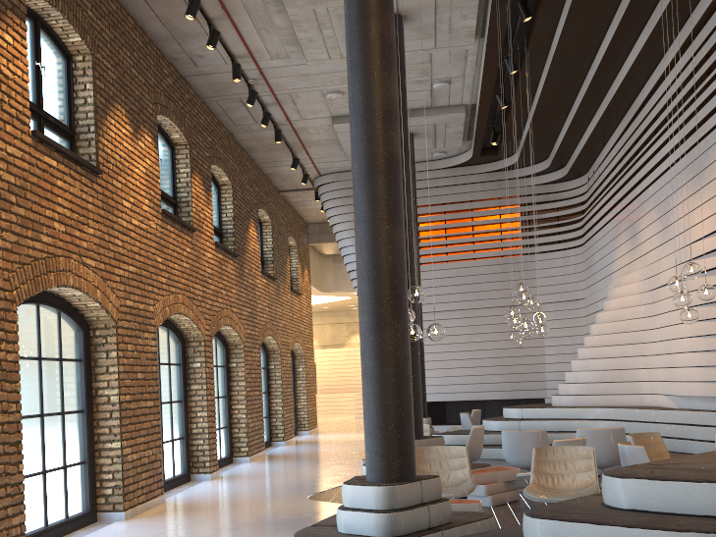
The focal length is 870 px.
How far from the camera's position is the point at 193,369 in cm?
1333

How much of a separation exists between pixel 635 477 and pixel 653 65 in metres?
8.75

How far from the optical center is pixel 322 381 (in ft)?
125

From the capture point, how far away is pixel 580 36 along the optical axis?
11.8 meters

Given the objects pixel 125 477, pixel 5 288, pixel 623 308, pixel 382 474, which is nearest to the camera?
pixel 382 474

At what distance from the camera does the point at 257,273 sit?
59.0 ft

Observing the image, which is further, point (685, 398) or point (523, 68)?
point (523, 68)

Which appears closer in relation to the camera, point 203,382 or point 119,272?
point 119,272

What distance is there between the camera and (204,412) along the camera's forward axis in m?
13.2

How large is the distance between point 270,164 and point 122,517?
1069 cm

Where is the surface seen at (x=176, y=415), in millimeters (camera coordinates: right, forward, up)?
(-2747, 12819, -2220)

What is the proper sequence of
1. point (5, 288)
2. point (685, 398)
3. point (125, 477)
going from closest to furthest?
point (5, 288), point (125, 477), point (685, 398)

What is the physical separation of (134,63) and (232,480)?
20.3 feet

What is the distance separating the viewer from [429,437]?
35.0ft

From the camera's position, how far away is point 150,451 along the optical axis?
10.4 meters

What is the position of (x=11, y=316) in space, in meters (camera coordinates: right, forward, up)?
(-2.94, 7.17, -0.40)

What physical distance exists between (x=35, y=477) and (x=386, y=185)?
4.55 meters

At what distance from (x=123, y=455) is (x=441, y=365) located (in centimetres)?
1059

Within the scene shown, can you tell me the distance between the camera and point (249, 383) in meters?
16.4

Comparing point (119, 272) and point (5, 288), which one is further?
point (119, 272)

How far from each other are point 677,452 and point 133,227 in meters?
7.28

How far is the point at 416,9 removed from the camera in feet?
36.7

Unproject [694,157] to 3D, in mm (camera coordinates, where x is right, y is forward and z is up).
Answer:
(3791, 10244, 1227)
